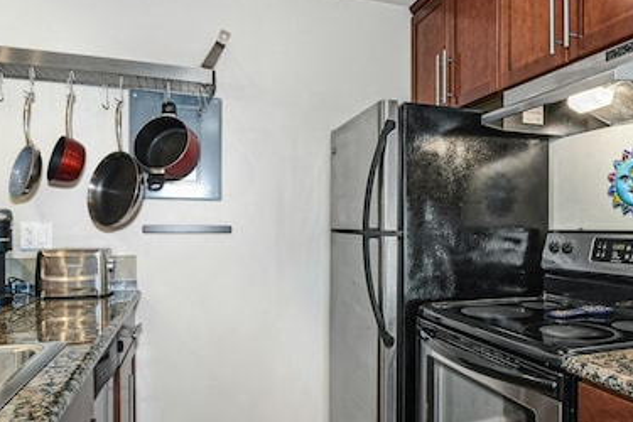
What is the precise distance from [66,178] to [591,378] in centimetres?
219

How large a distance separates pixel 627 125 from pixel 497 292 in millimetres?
804

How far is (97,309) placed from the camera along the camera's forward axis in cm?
201

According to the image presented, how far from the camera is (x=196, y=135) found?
102 inches

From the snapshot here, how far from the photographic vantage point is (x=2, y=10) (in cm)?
247

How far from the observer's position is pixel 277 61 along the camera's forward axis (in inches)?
108

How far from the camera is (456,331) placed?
5.37ft

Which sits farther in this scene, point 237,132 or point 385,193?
point 237,132

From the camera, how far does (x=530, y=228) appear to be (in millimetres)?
2123

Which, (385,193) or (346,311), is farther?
(346,311)

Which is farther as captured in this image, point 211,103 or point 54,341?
point 211,103

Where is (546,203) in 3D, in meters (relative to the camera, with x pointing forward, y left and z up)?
(2.17, -1.00, 0.03)

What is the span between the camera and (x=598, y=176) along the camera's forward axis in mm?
1931

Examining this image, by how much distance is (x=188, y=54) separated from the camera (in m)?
2.63

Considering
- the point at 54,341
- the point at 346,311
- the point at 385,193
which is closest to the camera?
the point at 54,341

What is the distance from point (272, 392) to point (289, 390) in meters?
0.08

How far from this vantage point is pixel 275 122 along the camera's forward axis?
107 inches

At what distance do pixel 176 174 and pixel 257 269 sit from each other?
58cm

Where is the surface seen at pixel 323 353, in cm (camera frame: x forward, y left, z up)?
(272, -4, -74)

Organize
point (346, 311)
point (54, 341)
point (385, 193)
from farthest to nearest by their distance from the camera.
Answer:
point (346, 311) > point (385, 193) > point (54, 341)

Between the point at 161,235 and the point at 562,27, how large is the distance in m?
1.90

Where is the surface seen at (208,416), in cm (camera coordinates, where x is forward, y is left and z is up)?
(257, 51, -99)

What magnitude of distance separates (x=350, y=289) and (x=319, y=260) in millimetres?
429
